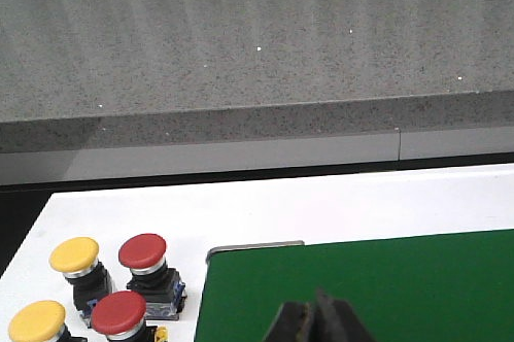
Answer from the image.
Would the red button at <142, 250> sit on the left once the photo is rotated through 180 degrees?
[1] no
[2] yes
[1]
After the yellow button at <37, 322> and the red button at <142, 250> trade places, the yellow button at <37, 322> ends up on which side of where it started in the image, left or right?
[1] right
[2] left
[1]
